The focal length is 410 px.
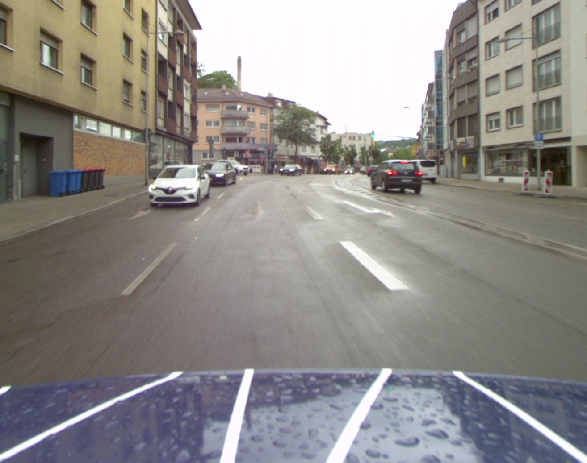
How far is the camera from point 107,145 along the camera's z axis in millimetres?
20907

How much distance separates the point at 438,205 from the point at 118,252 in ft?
39.6

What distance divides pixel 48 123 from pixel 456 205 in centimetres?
1639

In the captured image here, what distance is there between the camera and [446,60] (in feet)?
164

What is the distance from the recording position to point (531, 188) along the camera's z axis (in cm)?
2748

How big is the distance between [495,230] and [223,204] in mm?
8805

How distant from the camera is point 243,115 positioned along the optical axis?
66.8 metres

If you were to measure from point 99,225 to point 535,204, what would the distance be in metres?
16.7

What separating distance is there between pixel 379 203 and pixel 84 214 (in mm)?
10545

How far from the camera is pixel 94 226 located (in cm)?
1040

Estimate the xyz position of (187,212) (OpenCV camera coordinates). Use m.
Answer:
(-3.61, -0.66, 13.28)

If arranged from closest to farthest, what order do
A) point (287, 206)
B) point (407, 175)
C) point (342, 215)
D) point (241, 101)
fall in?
point (342, 215)
point (287, 206)
point (407, 175)
point (241, 101)

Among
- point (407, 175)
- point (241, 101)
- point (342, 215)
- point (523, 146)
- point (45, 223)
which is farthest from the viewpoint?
point (241, 101)

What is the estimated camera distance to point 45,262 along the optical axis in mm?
6860

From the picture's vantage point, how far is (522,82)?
2933 cm

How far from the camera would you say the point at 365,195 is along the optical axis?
20089 mm

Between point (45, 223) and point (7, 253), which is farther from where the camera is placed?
point (45, 223)

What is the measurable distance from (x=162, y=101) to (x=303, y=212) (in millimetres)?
22277

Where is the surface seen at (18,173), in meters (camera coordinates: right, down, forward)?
(-9.91, -2.03, 13.42)

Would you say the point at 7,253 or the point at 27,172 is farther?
the point at 27,172

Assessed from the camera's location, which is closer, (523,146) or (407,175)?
(407,175)

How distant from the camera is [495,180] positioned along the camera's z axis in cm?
3382

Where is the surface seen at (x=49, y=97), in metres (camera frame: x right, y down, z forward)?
(-9.52, -5.15, 14.21)
